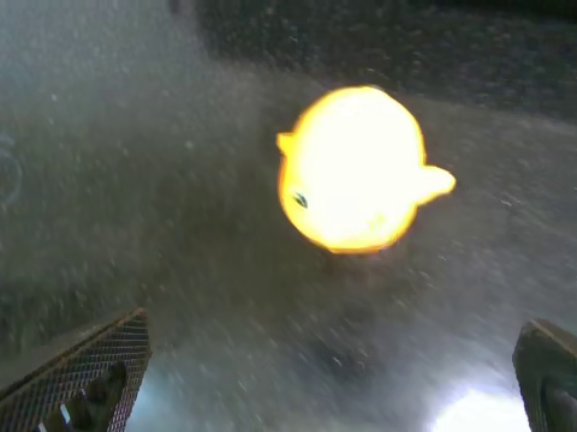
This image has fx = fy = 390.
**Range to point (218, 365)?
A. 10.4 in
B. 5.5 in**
A.

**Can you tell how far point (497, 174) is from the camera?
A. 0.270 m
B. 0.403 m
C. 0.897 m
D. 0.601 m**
A.

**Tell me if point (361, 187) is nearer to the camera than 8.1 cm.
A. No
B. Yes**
A.

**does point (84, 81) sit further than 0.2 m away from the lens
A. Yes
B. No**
A.

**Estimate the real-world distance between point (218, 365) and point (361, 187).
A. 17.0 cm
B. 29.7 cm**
A.

